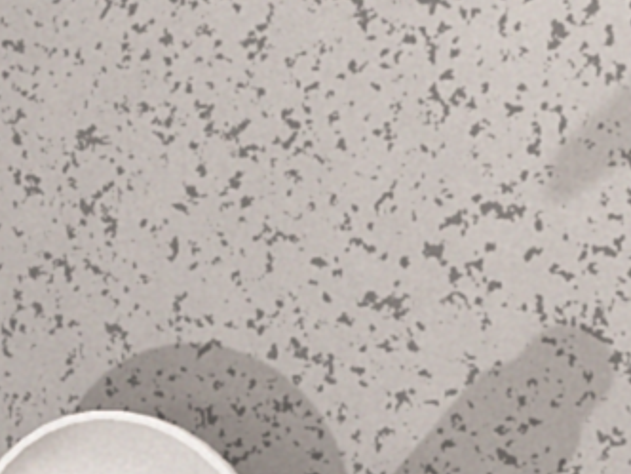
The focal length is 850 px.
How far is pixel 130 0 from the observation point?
36.1 centimetres

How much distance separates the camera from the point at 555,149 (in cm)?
30.9

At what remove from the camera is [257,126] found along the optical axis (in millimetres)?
341

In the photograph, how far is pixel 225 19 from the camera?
1.144 ft

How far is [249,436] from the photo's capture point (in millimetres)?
331

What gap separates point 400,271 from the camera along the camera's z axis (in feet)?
1.05

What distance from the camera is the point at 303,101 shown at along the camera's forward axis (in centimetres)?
33.7
